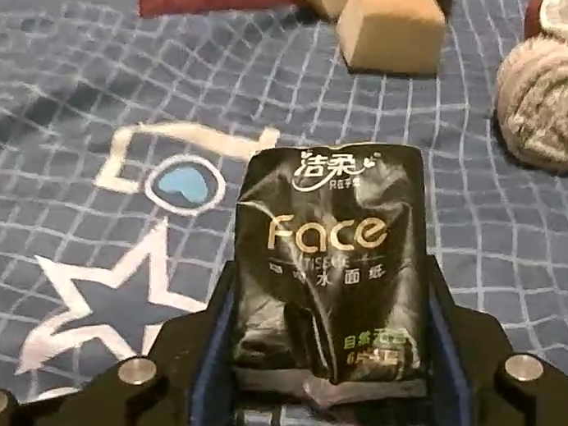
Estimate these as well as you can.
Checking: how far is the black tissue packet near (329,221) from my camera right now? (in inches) 4.6 in.
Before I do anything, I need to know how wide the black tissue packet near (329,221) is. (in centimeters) It's about 4.2 cm across.
